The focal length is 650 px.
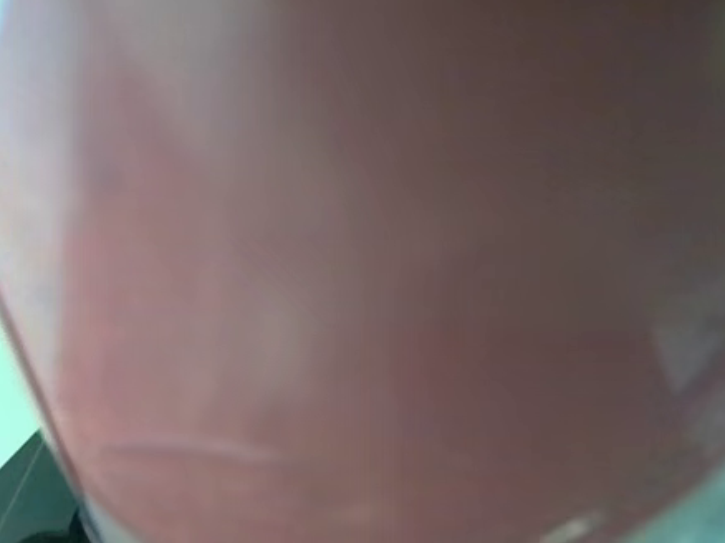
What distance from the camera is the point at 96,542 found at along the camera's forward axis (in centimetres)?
6.7

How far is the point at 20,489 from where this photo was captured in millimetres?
63

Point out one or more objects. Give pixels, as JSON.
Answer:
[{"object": "tube", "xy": [379, 237]}]

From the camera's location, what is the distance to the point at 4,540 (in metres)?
0.060

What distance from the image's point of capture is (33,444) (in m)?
0.066

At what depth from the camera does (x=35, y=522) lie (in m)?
0.062
